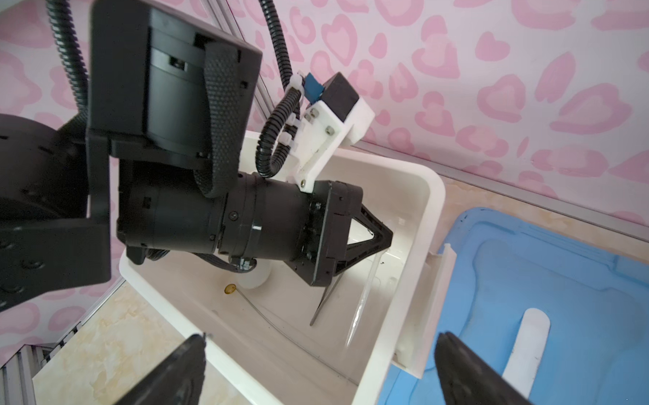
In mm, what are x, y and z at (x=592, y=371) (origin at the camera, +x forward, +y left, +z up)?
(250, -272, -161)

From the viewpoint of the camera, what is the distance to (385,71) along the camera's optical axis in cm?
41.6

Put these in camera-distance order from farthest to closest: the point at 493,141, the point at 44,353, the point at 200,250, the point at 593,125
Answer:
the point at 44,353 → the point at 493,141 → the point at 593,125 → the point at 200,250

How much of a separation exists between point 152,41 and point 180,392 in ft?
0.39

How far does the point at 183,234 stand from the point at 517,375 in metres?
0.35

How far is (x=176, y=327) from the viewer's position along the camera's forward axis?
0.23 metres

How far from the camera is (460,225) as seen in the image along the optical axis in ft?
1.20

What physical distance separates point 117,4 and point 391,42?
374 millimetres

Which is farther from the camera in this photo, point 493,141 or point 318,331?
point 493,141

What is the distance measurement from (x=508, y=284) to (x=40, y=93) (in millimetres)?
750

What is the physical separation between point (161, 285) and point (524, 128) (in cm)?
51.1

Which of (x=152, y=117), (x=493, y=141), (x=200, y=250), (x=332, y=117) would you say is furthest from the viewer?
(x=493, y=141)

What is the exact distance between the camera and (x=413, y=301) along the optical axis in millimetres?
187

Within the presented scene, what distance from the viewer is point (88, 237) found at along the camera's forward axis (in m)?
0.10

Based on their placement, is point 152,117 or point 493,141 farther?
point 493,141

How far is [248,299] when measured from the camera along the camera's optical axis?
0.41 meters

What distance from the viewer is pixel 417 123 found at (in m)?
0.45

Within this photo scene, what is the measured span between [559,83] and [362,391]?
0.37 metres

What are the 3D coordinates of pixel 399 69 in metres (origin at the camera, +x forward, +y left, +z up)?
(0.396, -0.119, 0.199)

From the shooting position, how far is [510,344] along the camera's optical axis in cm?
27.8

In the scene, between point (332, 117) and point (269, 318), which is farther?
point (269, 318)

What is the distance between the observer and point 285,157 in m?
0.18

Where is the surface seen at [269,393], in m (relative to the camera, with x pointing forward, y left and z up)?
(0.175, 0.040, -0.131)
